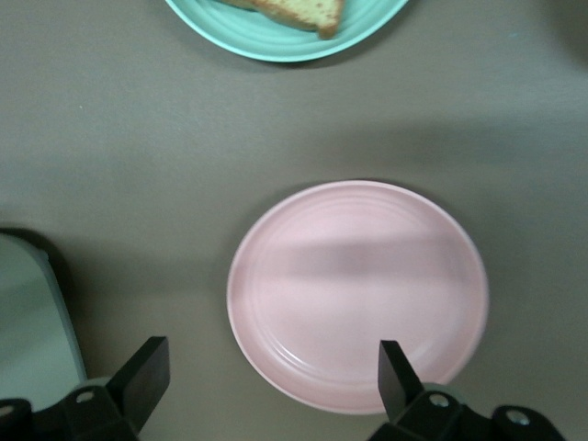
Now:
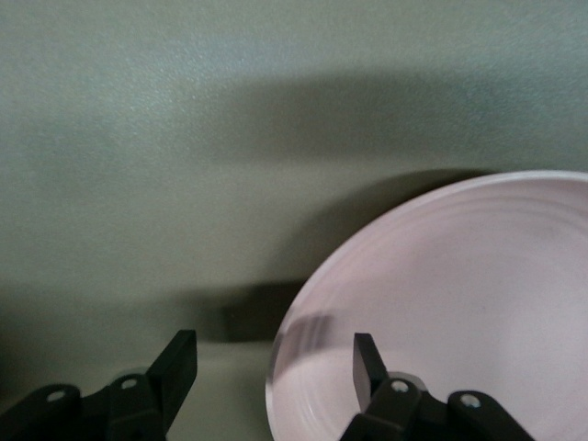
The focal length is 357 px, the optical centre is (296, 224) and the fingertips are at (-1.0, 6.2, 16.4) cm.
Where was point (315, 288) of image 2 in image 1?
[249, 248]
